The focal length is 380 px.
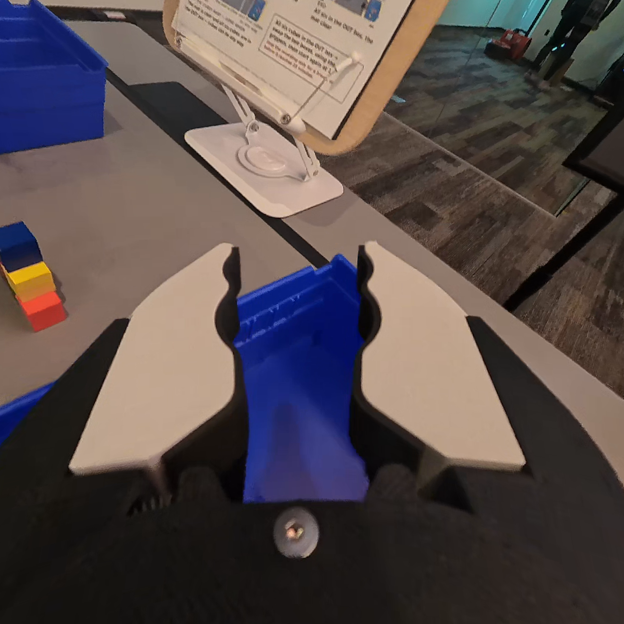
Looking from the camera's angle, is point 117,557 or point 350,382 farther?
point 350,382

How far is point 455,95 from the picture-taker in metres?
3.561

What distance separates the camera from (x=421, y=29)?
31.8 centimetres

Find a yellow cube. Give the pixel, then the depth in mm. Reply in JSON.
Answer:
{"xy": [31, 278], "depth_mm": 293}

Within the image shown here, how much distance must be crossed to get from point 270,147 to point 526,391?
0.598 meters

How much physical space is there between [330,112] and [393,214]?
162.0cm

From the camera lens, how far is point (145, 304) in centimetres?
9.8

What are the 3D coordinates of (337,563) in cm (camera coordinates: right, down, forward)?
(0.3, 3.0, 5.2)

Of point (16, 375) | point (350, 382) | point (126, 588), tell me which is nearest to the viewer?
point (126, 588)

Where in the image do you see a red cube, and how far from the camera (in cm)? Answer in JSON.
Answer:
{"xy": [45, 309], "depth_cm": 31.0}

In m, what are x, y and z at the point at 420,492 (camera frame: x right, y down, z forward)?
(0.019, 0.030, 0.072)

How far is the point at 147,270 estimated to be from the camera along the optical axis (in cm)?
39.0

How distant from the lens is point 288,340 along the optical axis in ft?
1.218

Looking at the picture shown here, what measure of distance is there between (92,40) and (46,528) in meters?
0.904

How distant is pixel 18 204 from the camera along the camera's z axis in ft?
1.283

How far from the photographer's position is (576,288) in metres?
1.952

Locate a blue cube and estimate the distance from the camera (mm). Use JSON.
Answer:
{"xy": [13, 244], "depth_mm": 277}

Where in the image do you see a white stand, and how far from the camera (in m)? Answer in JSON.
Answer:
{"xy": [266, 171], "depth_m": 0.542}

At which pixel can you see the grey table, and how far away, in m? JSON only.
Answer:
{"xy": [143, 205], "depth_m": 0.442}

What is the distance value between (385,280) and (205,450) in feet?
0.207

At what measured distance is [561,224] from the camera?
2.373 meters
